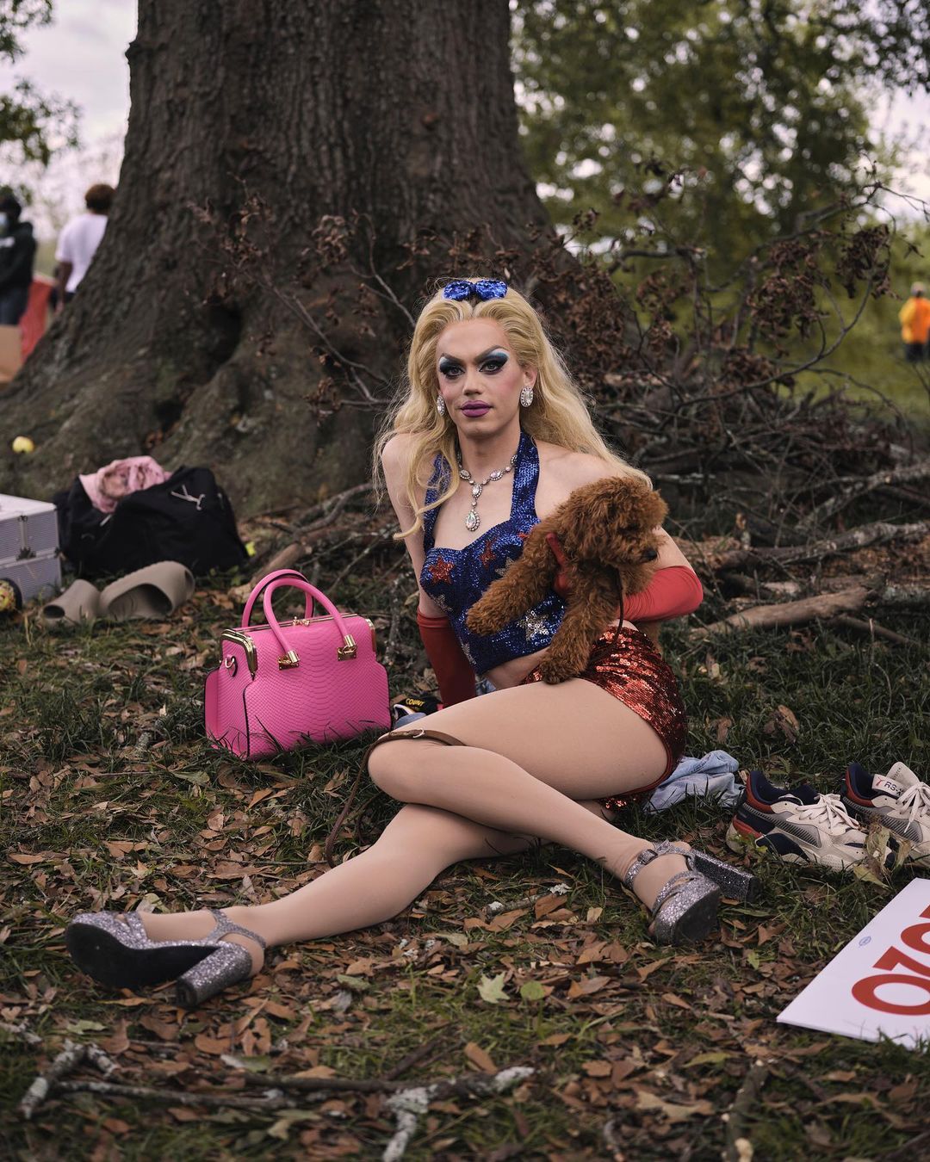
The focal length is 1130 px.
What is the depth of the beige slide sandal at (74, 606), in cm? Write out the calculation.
Edges: (42, 609), (98, 609)
Actual size ~ 26.8 cm
Size in pixels = 98 - 42 = 56 px
Depth = focal length * actual size / size in pixels = 1130 * 26.8 / 56 = 540.8 cm
